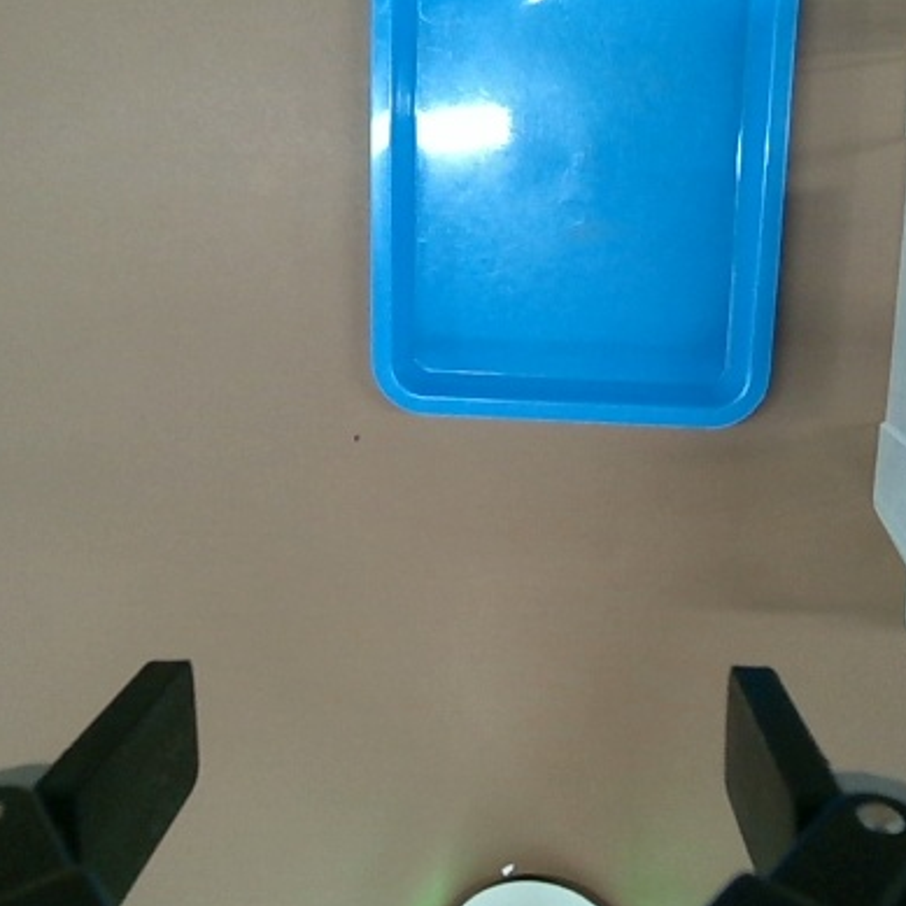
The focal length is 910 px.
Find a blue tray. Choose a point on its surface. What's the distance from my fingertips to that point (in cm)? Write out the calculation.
Where the fingertips would meet: pixel (460, 719), depth ≈ 16.4 cm
Blue tray: pixel (585, 52), depth ≈ 58.7 cm
Ahead = object depth - fingertip depth = 58.7 - 16.4 = 42.3 cm
Right of the fingertips ≈ 5.5 cm
Down from the fingertips ≈ -27.5 cm
Total distance = sqrt(ahead^2 + right^2 + down^2) = sqrt(42.3^2 + 5.5^2 + (-27.5)^2) = 50.8 cm
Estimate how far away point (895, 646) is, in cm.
64.8
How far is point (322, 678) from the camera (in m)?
0.691
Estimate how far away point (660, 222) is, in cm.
60.4
